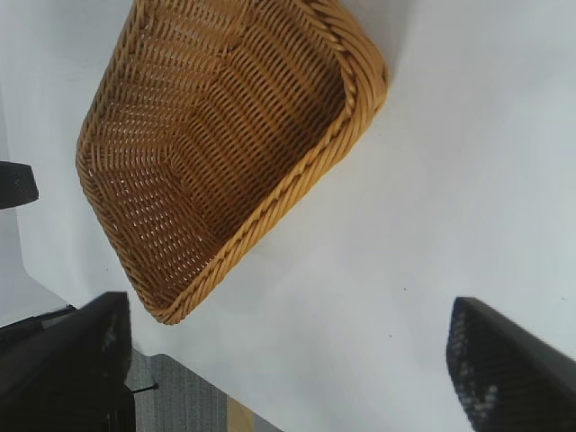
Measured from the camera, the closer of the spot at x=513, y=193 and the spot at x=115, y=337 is the spot at x=115, y=337.
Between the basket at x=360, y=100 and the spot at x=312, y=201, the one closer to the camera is the basket at x=360, y=100.
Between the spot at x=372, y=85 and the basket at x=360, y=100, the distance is 0.4 inches.
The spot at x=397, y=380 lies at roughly 13.2 inches from the camera.
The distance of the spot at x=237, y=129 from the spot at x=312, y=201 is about 3.5 inches.
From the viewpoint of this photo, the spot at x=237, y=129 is 14.6 inches away.
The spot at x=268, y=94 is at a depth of 13.6 inches.
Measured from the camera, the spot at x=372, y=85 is 9.8 inches away.
